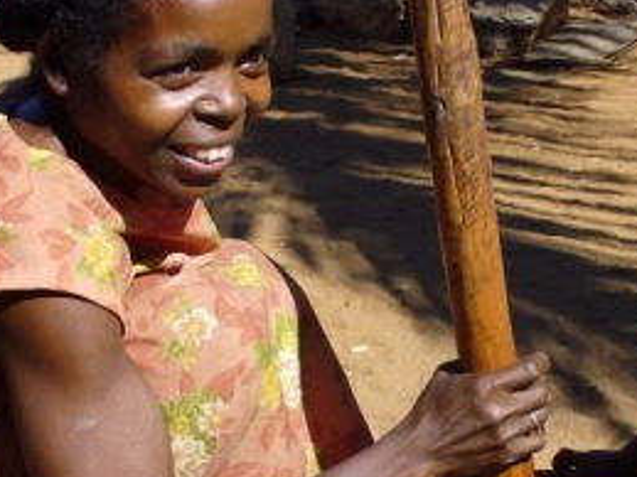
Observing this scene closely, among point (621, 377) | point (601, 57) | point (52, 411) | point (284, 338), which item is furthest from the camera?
point (601, 57)

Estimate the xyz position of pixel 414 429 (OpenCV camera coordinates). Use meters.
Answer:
(0.13, 0.26, 2.42)

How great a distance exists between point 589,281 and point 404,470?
184cm

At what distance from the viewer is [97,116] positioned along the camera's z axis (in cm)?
237

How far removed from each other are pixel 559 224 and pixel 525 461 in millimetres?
2053

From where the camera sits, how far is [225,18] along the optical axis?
2.32 meters

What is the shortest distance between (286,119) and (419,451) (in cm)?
317

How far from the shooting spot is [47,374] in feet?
7.49

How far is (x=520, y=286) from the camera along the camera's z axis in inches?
162

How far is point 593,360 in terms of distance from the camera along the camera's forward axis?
3765 millimetres

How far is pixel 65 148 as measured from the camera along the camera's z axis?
8.07ft

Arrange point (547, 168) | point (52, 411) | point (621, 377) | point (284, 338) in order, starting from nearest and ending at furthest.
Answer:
1. point (52, 411)
2. point (284, 338)
3. point (621, 377)
4. point (547, 168)

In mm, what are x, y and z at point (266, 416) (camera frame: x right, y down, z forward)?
(-79, 272, 2664)

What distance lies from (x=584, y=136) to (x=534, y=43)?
1075 mm

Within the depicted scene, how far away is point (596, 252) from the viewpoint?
14.2 feet

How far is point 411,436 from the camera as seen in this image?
2.41 meters

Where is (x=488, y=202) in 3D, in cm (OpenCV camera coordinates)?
(24, -5, 243)

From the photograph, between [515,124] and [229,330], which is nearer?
[229,330]

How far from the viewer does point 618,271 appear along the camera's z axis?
4.20 m

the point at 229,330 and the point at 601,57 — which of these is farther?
the point at 601,57

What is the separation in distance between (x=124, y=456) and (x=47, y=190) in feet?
1.24

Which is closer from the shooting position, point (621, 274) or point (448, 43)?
point (448, 43)

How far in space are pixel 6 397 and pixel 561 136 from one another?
306 centimetres
